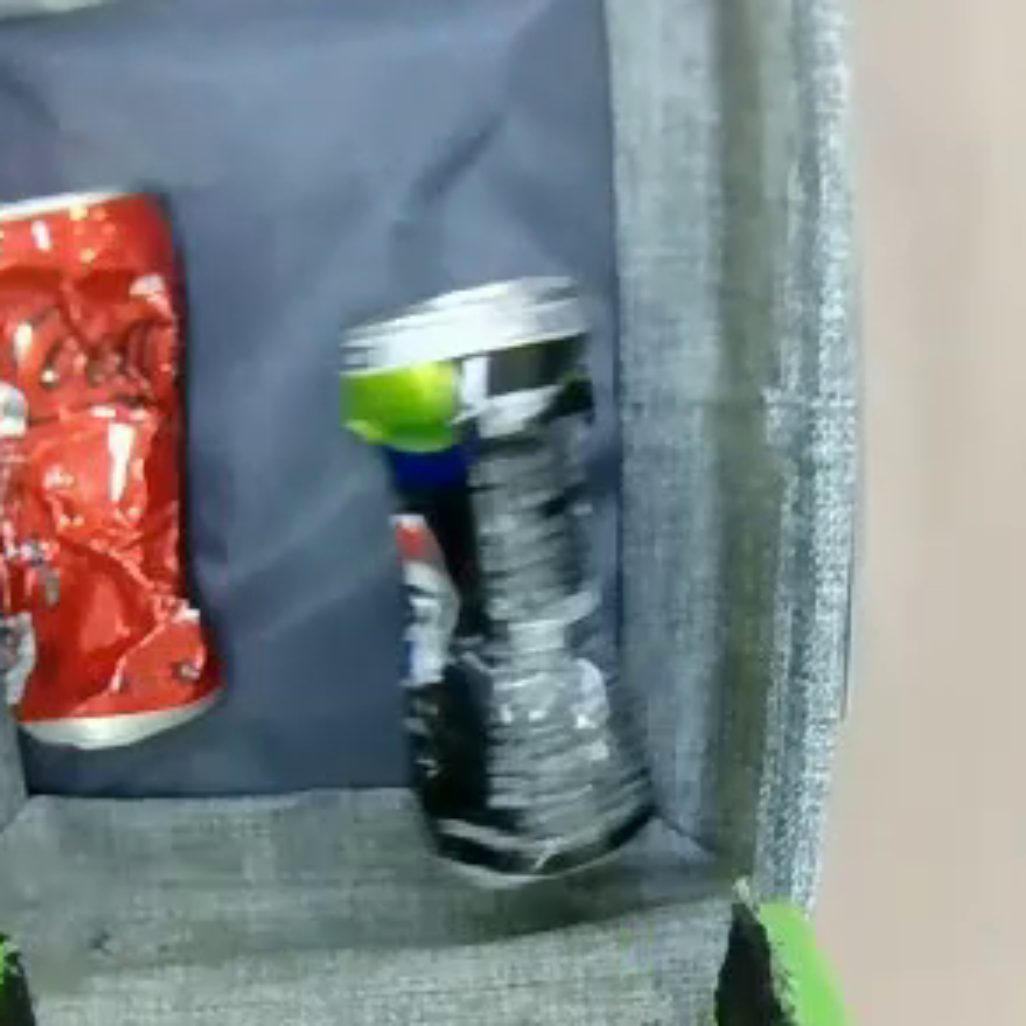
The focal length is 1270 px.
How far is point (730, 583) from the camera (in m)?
0.295
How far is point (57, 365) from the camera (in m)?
0.267
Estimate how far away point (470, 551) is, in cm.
27.3
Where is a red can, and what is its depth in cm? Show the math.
Location: (54, 288)
Edges: (46, 200), (101, 747)
Size in pixels = sqrt((101 - 46)**2 + (747 - 200)**2) = 550 px
True size ~ 12.4 cm
Distance from the camera = focal length * true size / size in pixels = 1270 * 12.4 / 550 = 28.6 cm
